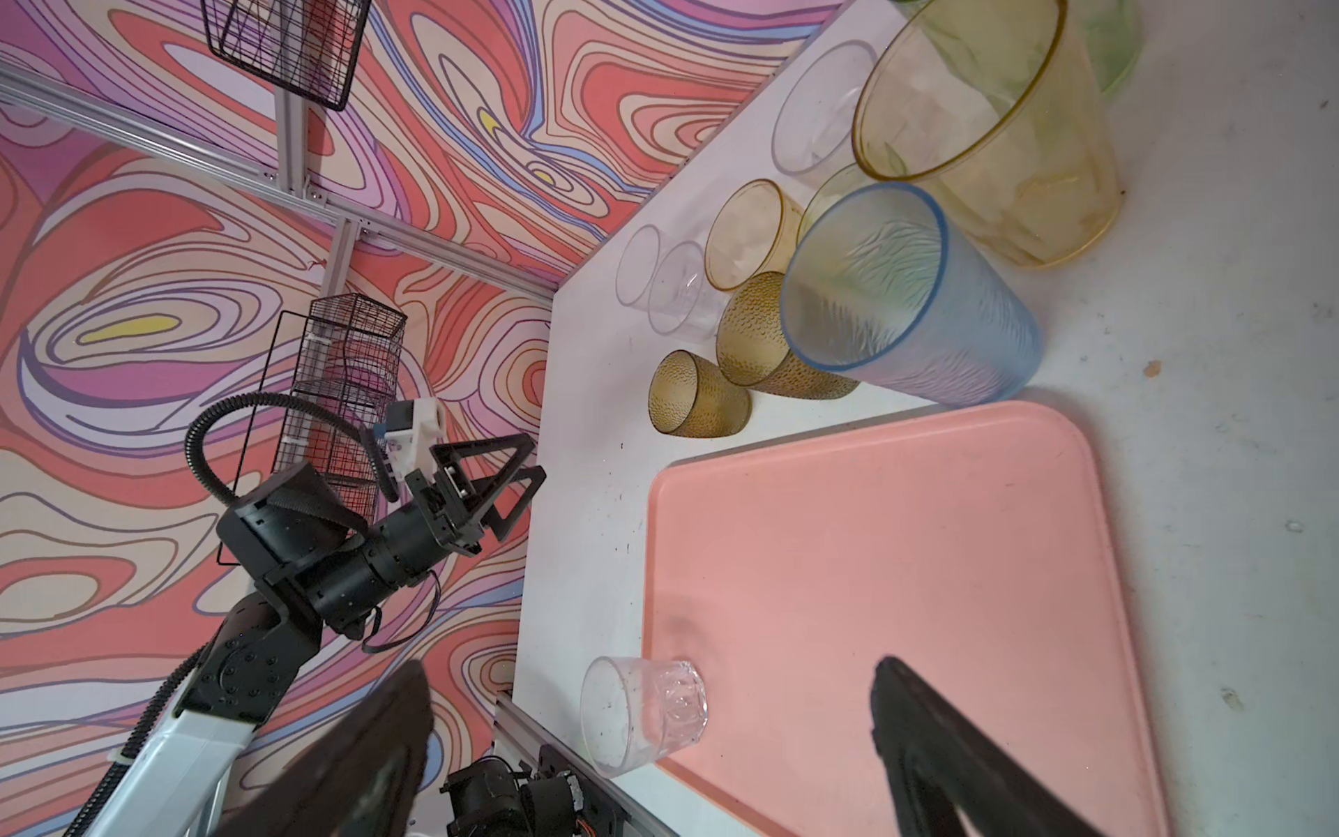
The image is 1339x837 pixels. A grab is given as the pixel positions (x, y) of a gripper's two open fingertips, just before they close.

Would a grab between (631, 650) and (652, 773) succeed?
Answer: Yes

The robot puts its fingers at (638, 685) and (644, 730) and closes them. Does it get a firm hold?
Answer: No

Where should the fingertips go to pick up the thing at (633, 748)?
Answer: [[630, 653], [650, 774]]

